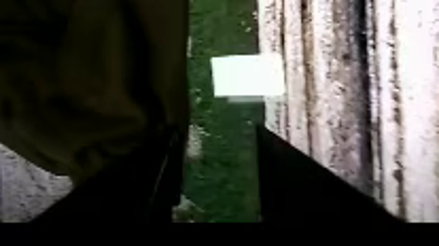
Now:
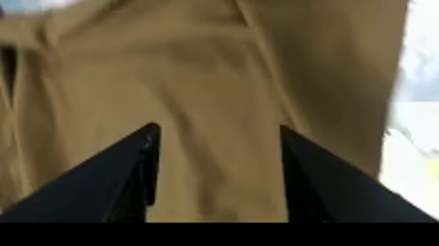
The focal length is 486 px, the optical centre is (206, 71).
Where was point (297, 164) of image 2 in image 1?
on the gripper
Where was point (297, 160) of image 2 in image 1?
on the gripper
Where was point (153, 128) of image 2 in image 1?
on the gripper
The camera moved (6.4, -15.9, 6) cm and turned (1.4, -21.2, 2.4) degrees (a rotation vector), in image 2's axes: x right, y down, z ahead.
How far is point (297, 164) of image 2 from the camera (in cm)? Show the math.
Same point in image 1: it moves with the camera, so can't triangulate
Depth ≈ 16.5 cm
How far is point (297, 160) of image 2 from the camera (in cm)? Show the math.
Same point in image 1: it moves with the camera, so can't triangulate
Depth ≈ 16.4 cm
